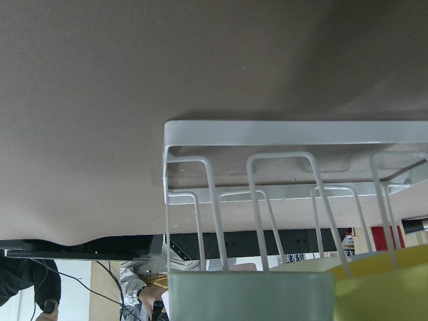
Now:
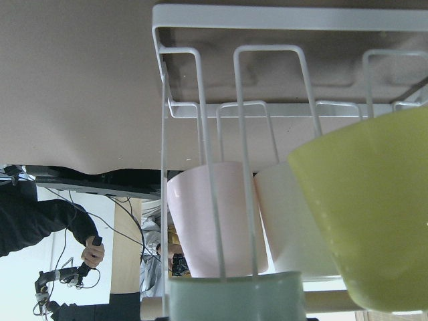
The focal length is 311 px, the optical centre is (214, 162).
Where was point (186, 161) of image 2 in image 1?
[174, 227]
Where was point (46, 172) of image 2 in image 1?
[19, 246]
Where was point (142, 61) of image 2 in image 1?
[139, 161]
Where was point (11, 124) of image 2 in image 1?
out of view
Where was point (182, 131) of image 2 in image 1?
[172, 208]
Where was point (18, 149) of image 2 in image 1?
out of view
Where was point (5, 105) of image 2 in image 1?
out of view
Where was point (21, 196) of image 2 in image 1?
out of view
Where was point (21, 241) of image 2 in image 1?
out of view
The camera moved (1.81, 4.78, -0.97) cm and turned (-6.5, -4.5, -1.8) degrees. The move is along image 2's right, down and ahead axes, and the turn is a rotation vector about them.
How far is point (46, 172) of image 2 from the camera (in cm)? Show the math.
Match in image 1: (19, 246)
Lens distortion: small
With the camera's turn undone = (19, 246) rotated by (6.5, 4.5, 1.8) degrees = (53, 201)
Disparity in y = 201 - 172 = 29 px
Pixels from centre = 201 - 162 = 39 px
Depth = (focal length * move down - pixels from centre * move ahead) / disparity = (311 * 4.78 - 39 * (-0.97)) / 29 = (1486.58 - (-37.83)) / 29 = 1524.41 / 29 = 52.6 cm
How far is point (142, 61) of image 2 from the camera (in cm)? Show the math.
Match in image 1: (139, 161)
Lens distortion: small
With the camera's turn undone = (139, 161) rotated by (6.5, 4.5, 1.8) degrees = (165, 124)
Disparity in y = 124 - 61 = 63 px
Pixels from centre = 124 - 162 = -38 px
Depth = (focal length * move down - pixels from centre * move ahead) / disparity = (311 * 4.78 - (-38) * (-0.97)) / 63 = (1486.58 - 36.86) / 63 = 1449.72 / 63 = 23.0 cm
